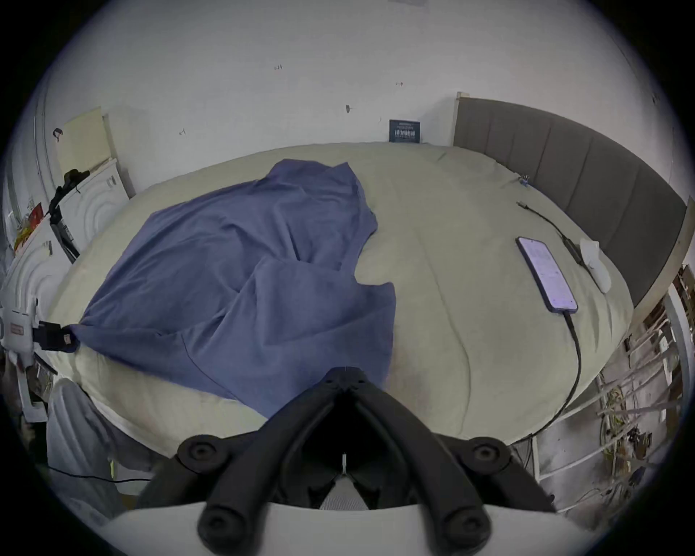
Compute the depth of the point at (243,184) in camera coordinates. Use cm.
43.4 cm
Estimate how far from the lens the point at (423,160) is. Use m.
0.564 m
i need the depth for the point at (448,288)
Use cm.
22.8 cm
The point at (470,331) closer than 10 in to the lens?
yes
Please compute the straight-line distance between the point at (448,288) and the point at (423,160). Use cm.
53.0 cm
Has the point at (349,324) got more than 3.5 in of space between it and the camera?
yes
